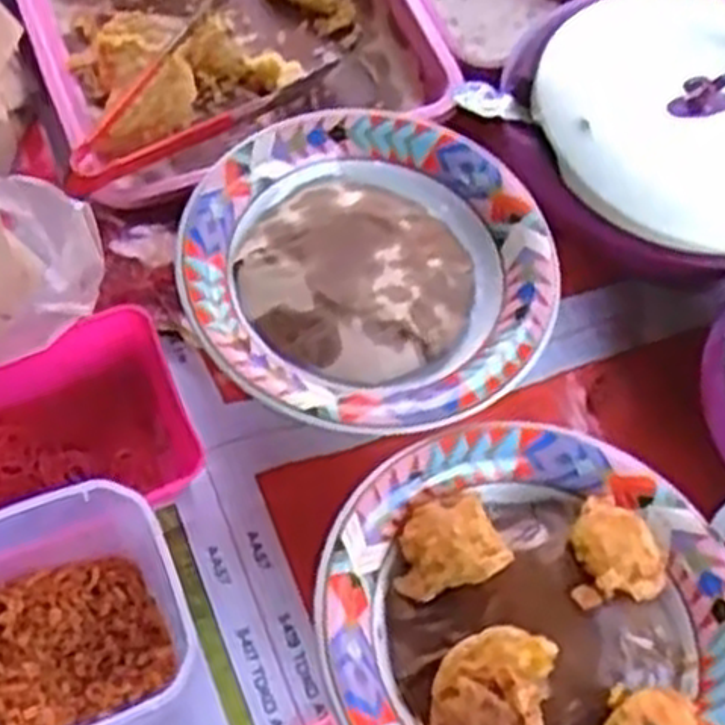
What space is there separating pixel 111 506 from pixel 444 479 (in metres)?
0.18

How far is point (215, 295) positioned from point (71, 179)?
12.2 cm

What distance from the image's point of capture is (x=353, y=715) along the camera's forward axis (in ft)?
1.75

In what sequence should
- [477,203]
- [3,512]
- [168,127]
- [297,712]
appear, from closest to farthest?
[3,512]
[297,712]
[477,203]
[168,127]

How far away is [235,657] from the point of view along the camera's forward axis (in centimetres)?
61.3

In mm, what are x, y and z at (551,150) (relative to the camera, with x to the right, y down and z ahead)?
(117, -133, 700)

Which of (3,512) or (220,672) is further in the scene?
(220,672)

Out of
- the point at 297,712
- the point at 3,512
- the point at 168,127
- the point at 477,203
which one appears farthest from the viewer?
the point at 168,127

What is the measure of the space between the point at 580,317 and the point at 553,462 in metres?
0.15

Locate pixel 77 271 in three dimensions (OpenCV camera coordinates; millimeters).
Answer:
(-144, -46, 545)

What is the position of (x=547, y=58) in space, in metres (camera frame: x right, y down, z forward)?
(0.117, -0.195, 0.711)

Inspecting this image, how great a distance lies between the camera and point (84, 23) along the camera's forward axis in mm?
807

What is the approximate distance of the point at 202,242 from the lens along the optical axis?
0.65 metres

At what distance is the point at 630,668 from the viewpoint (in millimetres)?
574

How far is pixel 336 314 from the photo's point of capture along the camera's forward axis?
0.63 m

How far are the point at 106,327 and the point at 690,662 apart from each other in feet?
1.19

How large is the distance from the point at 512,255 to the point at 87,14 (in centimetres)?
38.3

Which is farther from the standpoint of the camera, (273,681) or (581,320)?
(581,320)

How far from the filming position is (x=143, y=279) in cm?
67.4

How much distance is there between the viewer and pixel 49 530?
577 mm

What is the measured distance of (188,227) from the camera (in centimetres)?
64.7

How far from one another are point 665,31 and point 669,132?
73mm

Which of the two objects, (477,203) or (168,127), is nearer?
(477,203)
